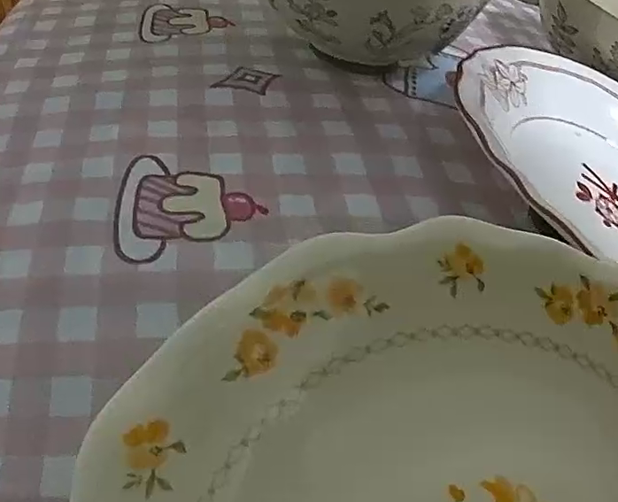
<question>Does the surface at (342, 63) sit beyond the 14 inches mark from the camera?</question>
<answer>No</answer>
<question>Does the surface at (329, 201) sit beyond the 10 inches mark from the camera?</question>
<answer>No</answer>
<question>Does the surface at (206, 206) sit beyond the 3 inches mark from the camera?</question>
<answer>Yes</answer>
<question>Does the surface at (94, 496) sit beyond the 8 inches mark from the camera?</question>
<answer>No</answer>
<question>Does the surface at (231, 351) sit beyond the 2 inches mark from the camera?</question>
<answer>Yes</answer>
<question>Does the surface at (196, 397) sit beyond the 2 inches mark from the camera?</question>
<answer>Yes</answer>
